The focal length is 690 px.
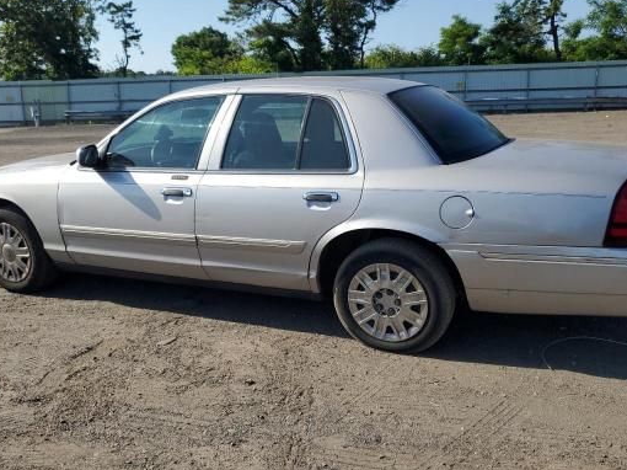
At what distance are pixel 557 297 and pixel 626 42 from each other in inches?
1725

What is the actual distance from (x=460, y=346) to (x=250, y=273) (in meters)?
1.45

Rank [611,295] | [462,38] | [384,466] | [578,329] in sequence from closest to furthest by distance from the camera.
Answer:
[384,466], [611,295], [578,329], [462,38]

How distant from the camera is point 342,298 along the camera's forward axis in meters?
4.36

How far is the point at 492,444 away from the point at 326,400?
925mm

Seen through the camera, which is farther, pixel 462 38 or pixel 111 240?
pixel 462 38

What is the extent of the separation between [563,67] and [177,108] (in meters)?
29.5

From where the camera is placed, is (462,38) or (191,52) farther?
(191,52)

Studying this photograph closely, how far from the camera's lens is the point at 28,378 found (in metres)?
4.13

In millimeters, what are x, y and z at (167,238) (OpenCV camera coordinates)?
(-1011, 21, 4780)

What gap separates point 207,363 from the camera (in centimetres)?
430

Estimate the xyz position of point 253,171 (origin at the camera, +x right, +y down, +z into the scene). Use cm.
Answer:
(-39, -42, 454)

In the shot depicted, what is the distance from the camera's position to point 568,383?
154 inches

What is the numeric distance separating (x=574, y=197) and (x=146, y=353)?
2762 mm

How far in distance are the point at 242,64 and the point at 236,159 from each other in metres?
43.4

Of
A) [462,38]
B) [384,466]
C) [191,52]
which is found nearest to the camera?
[384,466]

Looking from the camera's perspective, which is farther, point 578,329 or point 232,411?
point 578,329

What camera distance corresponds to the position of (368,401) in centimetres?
375

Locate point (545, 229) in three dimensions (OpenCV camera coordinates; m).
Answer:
(1.25, -0.03, 3.75)

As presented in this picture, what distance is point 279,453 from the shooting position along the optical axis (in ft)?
10.7

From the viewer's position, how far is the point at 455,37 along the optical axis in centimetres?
4442

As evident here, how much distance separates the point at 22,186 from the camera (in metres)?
5.35

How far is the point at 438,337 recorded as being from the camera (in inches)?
165
